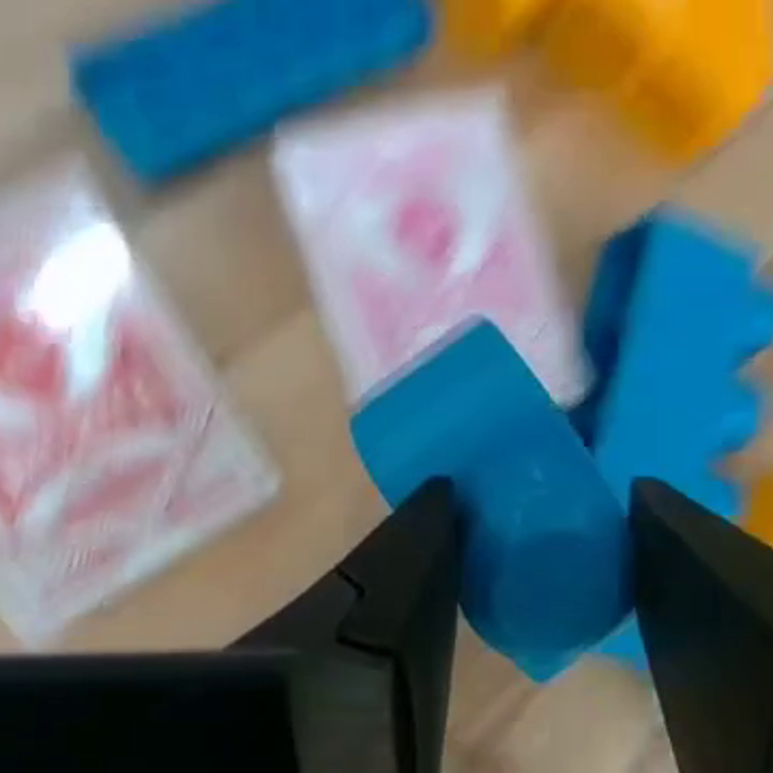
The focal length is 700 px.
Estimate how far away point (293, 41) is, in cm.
18.6
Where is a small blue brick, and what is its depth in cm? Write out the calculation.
Position in the image: (464, 421)
Edges: (415, 369), (599, 639)
Apparent span = sqrt((599 - 415)^2 + (639 - 369)^2) = 327 px
Actual span ≈ 5.0 cm
Depth = focal length * actual span / apparent span = 700 * 5.0 / 327 = 10.7 cm
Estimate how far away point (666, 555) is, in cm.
8.5
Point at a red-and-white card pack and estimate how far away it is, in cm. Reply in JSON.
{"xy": [1, 346], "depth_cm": 15.9}
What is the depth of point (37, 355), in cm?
16.2
